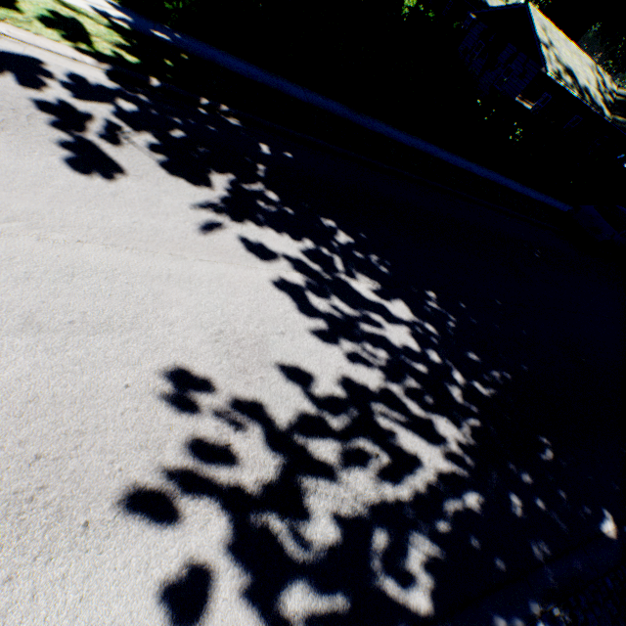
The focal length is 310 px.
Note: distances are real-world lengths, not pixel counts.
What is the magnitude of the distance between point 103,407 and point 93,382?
0.26 metres

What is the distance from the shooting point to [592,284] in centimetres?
1118

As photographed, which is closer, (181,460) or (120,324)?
(181,460)

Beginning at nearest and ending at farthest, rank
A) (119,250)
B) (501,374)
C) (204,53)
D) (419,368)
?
(119,250), (419,368), (501,374), (204,53)

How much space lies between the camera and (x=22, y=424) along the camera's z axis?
2580mm

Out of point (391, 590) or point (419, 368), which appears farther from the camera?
point (419, 368)

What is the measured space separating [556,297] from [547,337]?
2419 mm

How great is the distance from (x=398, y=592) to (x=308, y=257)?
14.4 ft

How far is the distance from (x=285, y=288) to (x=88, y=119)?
4090 millimetres

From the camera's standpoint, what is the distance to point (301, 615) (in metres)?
2.65

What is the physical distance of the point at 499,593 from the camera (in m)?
3.47

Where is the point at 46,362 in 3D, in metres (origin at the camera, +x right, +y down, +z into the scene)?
(-2.46, 0.46, 2.88)

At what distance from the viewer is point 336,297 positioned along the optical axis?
5.04m

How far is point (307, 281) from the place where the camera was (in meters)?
4.96

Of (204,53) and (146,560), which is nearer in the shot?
(146,560)

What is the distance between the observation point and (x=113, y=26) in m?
6.64

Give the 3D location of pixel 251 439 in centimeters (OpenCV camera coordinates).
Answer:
(-64, 133, 328)

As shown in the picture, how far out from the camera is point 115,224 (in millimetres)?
4035

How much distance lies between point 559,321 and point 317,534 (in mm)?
8491

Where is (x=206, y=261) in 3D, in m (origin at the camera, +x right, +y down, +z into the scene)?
(-1.47, -0.71, 4.32)

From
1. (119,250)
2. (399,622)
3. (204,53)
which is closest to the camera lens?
(399,622)

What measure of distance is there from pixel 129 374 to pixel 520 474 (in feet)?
17.7

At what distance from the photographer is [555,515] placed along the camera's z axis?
14.5 ft
